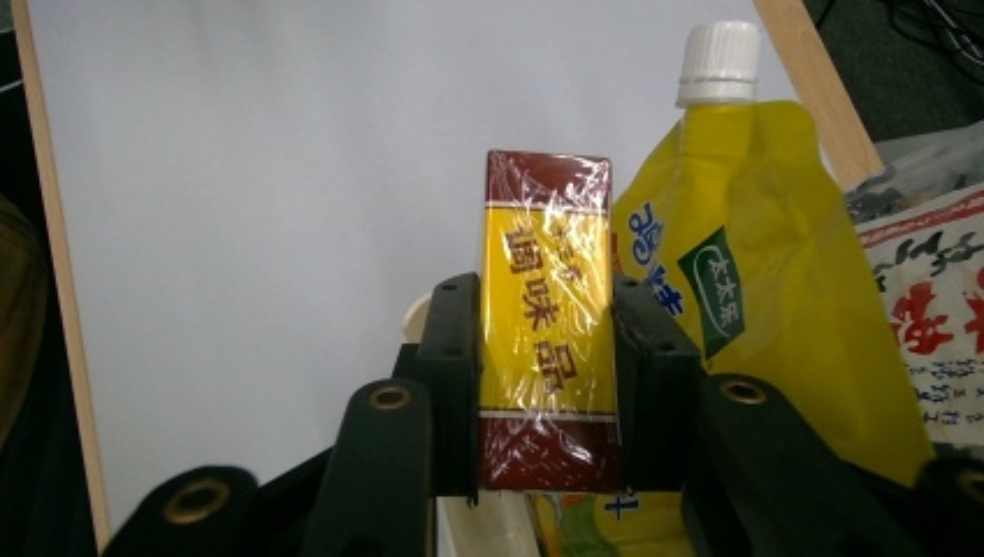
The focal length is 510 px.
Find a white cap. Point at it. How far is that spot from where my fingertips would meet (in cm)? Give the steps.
Where the fingertips would meet: pixel (531, 308), depth ≈ 11.2 cm
White cap: pixel (718, 75), depth ≈ 13.6 cm
Forward = object depth − fingertip depth = 13.6 − 11.2 = 2.4 cm
Right of the fingertips ≈ 5.3 cm
Down from the fingertips ≈ -6.1 cm
Total distance = √(forward² + right² + down²) = √(2.4² + 5.3² + (-6.1)²) = 8.4 cm
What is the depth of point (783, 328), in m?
0.108
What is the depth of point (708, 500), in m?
0.068
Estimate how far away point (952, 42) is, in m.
1.482
